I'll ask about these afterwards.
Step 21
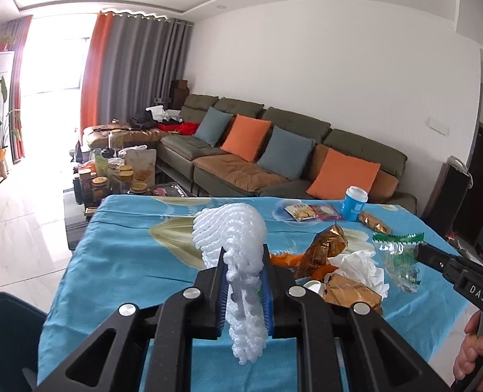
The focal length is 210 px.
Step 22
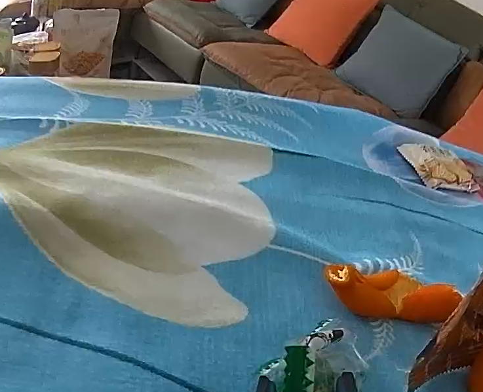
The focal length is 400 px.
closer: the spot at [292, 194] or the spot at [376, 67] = The spot at [292, 194].
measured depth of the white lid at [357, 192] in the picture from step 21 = 45.4 centimeters.
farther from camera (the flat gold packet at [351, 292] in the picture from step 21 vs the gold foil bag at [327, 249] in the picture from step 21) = The gold foil bag.
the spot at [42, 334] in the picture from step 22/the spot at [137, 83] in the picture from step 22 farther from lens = The spot at [137, 83] in the picture from step 22.
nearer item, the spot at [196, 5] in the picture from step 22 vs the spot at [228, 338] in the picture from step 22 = The spot at [228, 338] in the picture from step 22.
